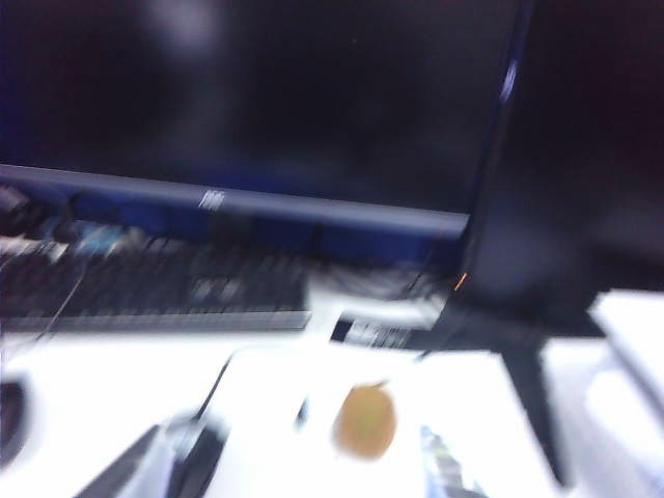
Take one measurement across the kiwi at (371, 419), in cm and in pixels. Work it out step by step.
Actual span: about 5.0 cm
Opposite edges: (340, 408), (395, 429)
Span in the image = sqrt((395 - 340)^2 + (429 - 408)^2) = 59 px
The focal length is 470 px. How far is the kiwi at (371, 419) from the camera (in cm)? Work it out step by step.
Distance = focal length * actual span / span in the image = 470 * 5.0 / 59 = 39.8 cm
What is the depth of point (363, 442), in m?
0.392
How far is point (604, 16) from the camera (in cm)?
39.5
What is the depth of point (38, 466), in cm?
38.0
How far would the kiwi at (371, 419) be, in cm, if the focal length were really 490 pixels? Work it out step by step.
Distance = focal length * actual span / span in the image = 490 * 5.0 / 59 = 41.5 cm
